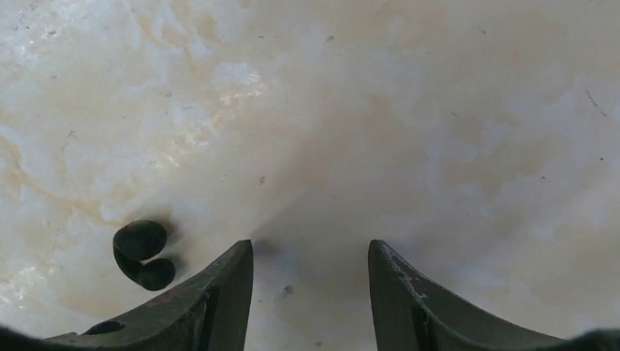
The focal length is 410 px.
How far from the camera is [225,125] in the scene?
0.476ft

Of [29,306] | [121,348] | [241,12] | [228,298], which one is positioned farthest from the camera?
[29,306]

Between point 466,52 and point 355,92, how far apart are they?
0.039 metres

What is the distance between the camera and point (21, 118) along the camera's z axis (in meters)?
0.149

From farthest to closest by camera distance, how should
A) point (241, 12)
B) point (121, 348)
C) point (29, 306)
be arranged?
1. point (29, 306)
2. point (241, 12)
3. point (121, 348)

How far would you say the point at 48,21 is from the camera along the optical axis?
0.142 m

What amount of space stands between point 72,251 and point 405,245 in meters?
0.128

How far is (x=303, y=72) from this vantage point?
140 millimetres

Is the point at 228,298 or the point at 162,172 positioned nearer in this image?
the point at 228,298

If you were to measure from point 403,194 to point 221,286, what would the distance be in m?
0.076

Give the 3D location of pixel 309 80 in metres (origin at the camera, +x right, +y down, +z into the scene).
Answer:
(0.000, -0.033, 0.141)

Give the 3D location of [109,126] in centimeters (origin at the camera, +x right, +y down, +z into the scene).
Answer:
(-7.2, -1.7, 14.7)

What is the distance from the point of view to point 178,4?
13.8cm

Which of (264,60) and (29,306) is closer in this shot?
(264,60)

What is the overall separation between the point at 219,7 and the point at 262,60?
22mm

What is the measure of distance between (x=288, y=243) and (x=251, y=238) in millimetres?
14

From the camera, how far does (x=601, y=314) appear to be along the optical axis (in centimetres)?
15.0

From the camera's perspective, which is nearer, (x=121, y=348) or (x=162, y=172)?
(x=121, y=348)

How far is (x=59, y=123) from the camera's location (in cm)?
14.8

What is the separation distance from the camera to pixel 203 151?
0.147 metres

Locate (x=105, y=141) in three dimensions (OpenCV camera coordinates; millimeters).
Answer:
(-74, -12, 149)

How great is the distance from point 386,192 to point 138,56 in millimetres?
99

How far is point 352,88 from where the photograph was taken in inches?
5.52
